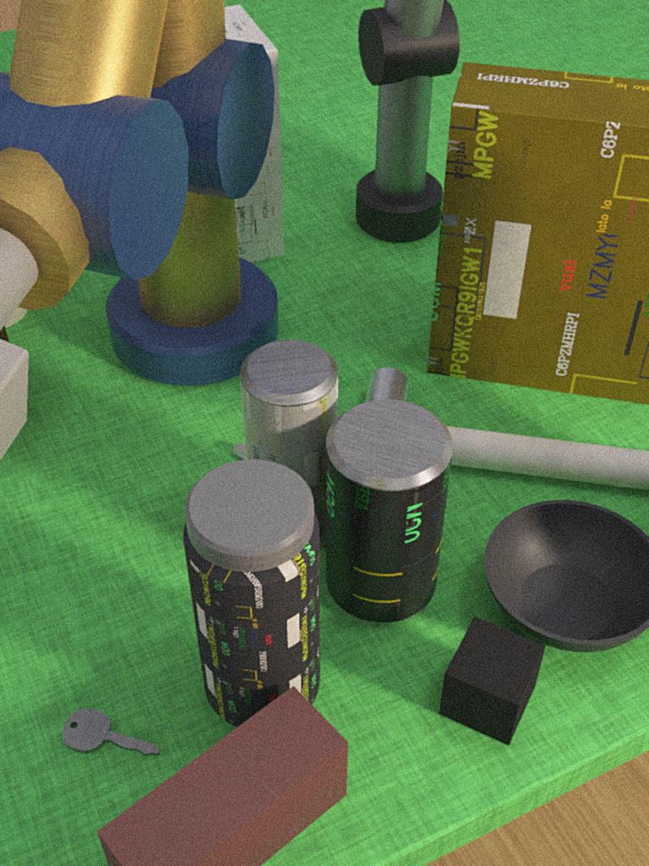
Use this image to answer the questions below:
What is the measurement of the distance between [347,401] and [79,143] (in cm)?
28.8

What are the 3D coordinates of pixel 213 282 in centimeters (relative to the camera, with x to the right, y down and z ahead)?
(-7.6, -10.4, 73.2)

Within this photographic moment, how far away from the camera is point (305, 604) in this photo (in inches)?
19.77

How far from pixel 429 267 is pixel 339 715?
0.415 metres

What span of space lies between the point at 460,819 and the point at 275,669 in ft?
0.397

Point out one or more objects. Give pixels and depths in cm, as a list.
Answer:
- bowl [570, 575]: 63.6 cm
- block [491, 680]: 54.2 cm

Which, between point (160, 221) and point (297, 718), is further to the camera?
point (160, 221)

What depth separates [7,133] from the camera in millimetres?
537

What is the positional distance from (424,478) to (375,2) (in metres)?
0.868

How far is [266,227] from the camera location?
84.9 centimetres

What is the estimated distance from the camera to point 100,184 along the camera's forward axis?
526 millimetres

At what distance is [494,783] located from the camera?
0.546 meters

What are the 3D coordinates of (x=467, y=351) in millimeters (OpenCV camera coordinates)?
(101, -57, 748)

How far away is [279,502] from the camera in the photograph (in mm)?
481

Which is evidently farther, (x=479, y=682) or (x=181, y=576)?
(x=181, y=576)

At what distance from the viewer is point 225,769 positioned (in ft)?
1.621

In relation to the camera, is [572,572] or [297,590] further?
[572,572]

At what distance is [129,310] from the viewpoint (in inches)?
30.16
